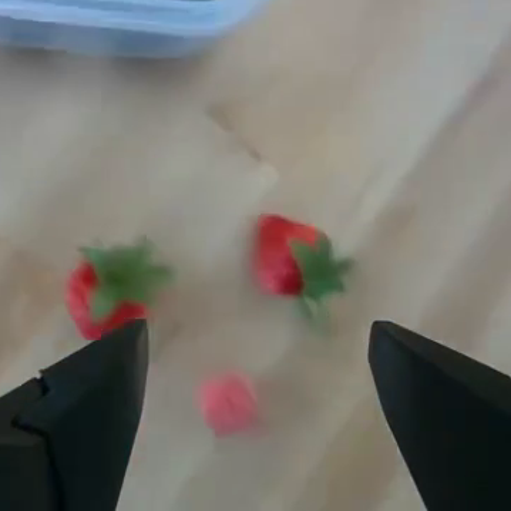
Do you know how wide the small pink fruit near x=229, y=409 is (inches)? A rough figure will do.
approximately 1 in
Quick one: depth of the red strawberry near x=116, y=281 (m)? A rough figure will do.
approximately 0.18 m
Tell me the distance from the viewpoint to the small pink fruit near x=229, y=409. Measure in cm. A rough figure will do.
approximately 20 cm
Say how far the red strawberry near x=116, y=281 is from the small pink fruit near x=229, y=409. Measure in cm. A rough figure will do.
approximately 7 cm
